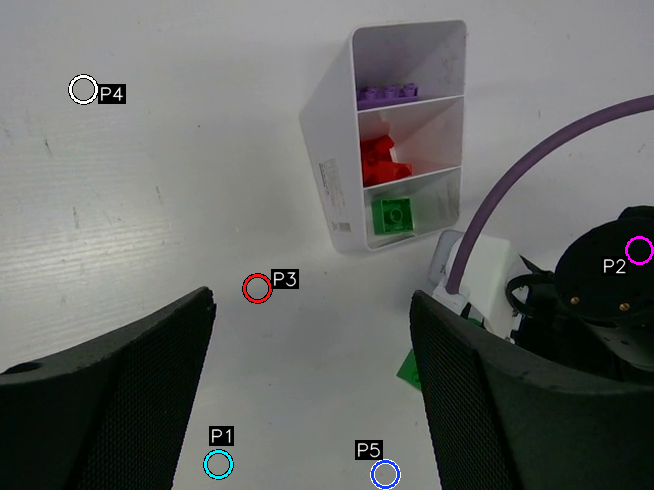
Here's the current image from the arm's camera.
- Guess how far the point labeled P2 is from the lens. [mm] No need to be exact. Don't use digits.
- One hundred seventy-six millimetres
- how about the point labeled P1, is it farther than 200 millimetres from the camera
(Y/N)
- Y
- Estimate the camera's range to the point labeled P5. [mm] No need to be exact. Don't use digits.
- Three hundred eighty-six millimetres
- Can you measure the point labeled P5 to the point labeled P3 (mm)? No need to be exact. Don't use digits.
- Two hundred twenty-two millimetres
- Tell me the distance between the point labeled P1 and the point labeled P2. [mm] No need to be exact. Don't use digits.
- Three hundred thirty-five millimetres
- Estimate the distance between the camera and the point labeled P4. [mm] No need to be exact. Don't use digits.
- Three hundred eighteen millimetres
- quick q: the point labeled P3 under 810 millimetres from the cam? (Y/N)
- Y
